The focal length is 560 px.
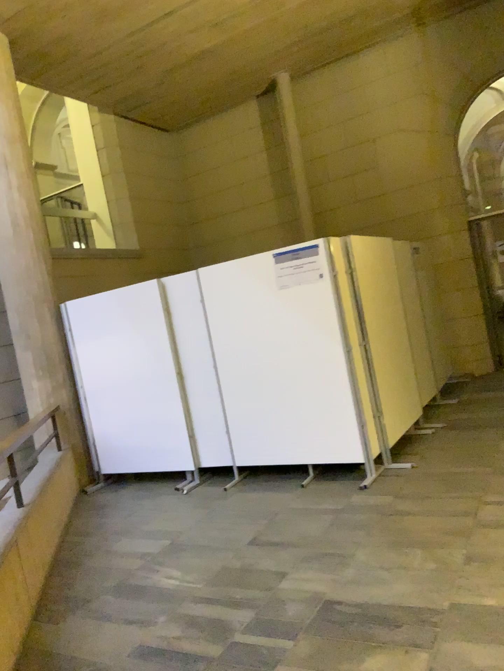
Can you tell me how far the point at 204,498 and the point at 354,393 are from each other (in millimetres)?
1516

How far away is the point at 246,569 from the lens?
10.6 feet

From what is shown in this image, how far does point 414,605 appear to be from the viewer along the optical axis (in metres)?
2.56

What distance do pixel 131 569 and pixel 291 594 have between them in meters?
1.19

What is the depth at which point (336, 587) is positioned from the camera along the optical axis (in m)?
2.85

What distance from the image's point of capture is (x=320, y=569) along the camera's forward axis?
308 cm

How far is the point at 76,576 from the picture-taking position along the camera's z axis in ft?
11.7

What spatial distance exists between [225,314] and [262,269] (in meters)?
0.52

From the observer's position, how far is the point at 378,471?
14.7ft

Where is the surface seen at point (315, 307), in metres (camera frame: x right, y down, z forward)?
(0.51, -0.17, 4.45)

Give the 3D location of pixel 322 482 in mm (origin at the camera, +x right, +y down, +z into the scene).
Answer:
(578, 1237, 4496)

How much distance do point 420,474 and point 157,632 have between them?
2326 millimetres

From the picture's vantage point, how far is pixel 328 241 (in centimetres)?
451

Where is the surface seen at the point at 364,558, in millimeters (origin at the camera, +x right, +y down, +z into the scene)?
(633, 1278, 3109)

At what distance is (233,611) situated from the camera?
2.82 m

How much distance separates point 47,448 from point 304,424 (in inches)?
82.0

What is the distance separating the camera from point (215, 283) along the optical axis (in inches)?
191

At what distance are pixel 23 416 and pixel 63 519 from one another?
915 mm
